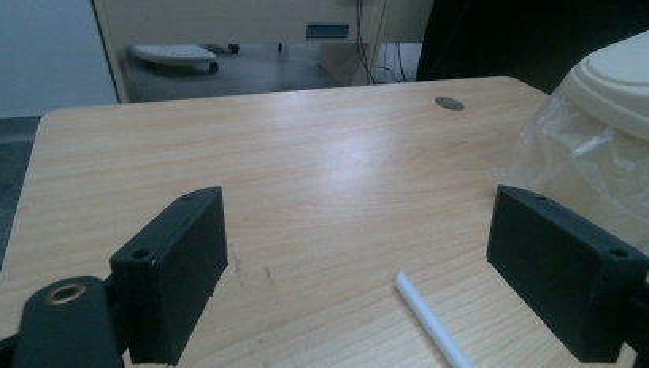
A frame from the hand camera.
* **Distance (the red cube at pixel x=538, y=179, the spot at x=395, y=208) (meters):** Red cube not found.
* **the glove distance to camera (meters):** Glove not found.
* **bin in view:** Yes.
